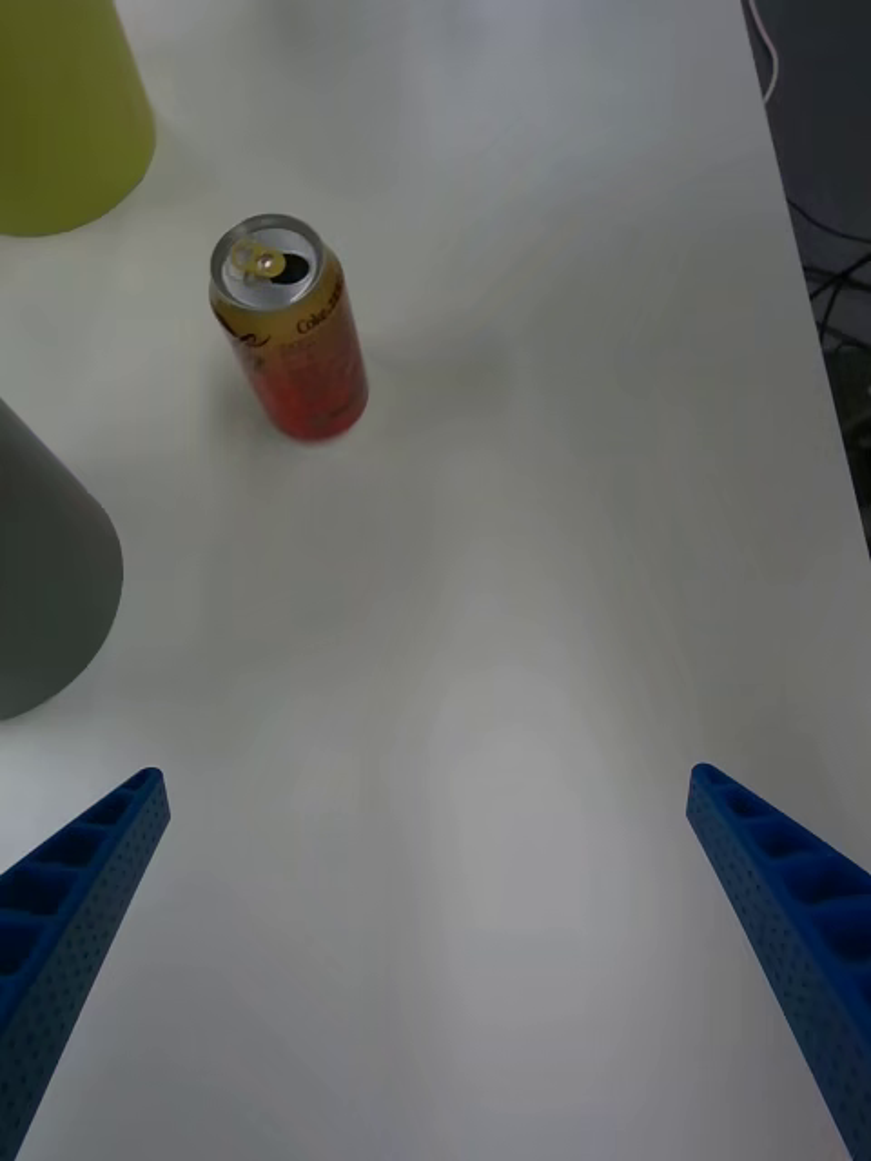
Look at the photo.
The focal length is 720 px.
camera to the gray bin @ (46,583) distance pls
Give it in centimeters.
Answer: 33.9 cm.
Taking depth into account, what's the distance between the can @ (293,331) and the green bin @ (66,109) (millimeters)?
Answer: 240 mm.
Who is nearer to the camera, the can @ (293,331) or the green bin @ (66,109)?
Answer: The can.
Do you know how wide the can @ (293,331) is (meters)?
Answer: 0.060 m.
